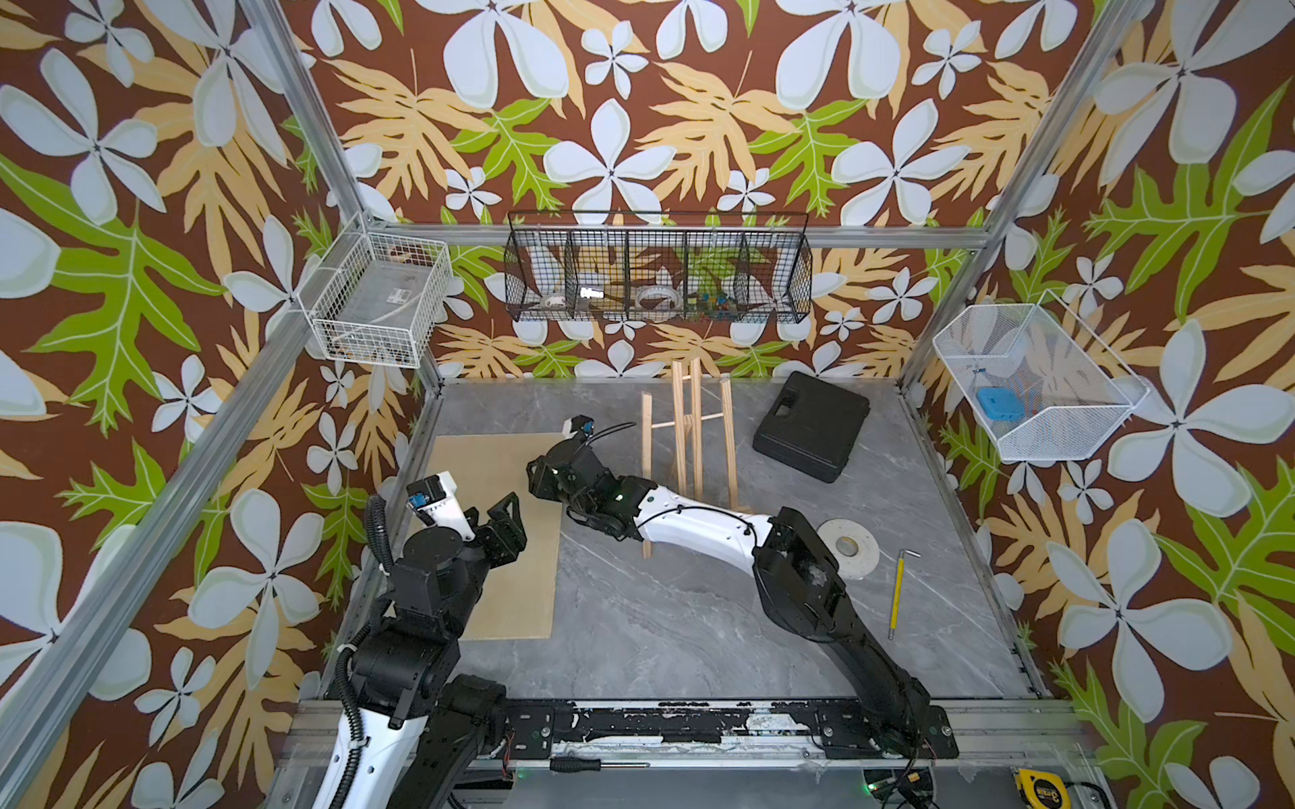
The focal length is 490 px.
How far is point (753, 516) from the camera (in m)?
0.594
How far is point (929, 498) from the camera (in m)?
1.029
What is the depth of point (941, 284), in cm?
105.6
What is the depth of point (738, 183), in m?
0.889
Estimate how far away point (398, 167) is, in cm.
86.6
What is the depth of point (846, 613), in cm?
60.7
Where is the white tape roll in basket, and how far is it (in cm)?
(657, 296), 100.0 cm
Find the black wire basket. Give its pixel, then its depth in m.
(630, 264), 0.985 m
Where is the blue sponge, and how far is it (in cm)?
(1003, 404), 83.2 cm
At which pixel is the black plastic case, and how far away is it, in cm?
(821, 419), 110.3 cm
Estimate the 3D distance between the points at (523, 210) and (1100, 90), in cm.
93.8
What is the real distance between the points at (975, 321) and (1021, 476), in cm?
34.2
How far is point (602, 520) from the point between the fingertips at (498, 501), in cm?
15.4
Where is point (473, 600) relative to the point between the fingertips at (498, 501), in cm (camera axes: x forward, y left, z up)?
-14.6, -1.5, -9.0
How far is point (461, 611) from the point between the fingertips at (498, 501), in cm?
19.4
